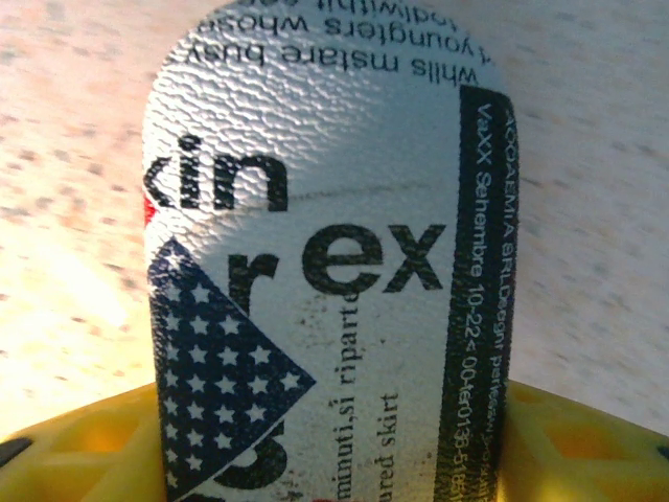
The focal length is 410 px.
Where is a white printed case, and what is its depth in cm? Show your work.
Pixel: (324, 261)
Edges: (146, 251), (514, 251)
Size in the image = 514 − 146 = 368 px
True size ≈ 5.4 cm
Distance from the camera = focal length × true size / size in the image = 410 × 5.4 / 368 = 6.0 cm
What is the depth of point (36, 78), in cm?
8.4
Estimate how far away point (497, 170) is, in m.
0.06
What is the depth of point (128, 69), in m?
0.09
